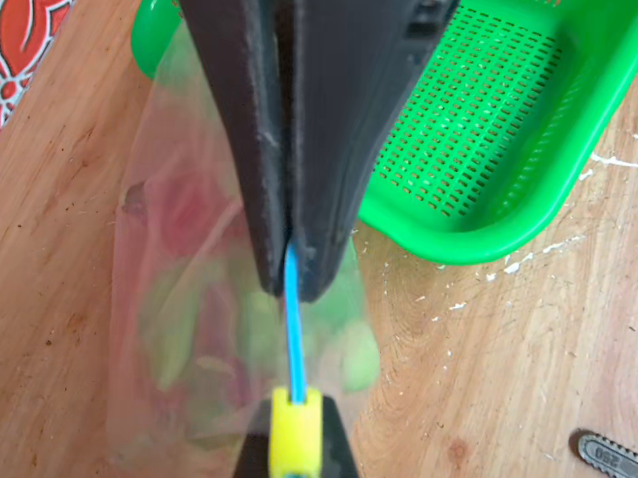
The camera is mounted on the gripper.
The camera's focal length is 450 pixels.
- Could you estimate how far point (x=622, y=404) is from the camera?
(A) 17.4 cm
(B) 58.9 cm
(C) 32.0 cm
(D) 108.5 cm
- C
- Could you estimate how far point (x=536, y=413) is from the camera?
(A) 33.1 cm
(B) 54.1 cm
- A
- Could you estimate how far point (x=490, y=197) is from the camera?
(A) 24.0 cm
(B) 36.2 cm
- B
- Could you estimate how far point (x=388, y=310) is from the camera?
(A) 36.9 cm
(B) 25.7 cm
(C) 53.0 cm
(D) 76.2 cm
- A
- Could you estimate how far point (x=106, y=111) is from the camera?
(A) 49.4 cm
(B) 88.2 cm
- A
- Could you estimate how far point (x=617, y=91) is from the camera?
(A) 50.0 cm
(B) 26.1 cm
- B
